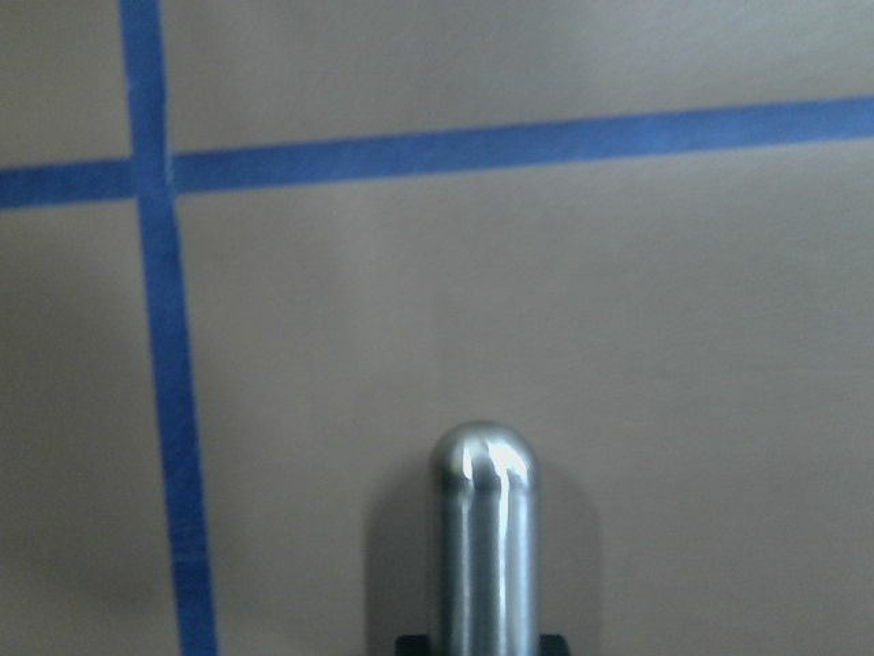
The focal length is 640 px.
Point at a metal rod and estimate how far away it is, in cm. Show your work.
Pixel: (484, 465)
Endpoints: (432, 539), (536, 539)
Apparent size = 536 − 432 = 104 px
Real size ≈ 2.5 cm
Distance from the camera = focal length × real size / apparent size = 640 × 2.5 / 104 = 15.4 cm
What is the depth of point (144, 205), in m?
0.153
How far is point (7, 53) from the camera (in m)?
0.151
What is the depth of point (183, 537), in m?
0.157
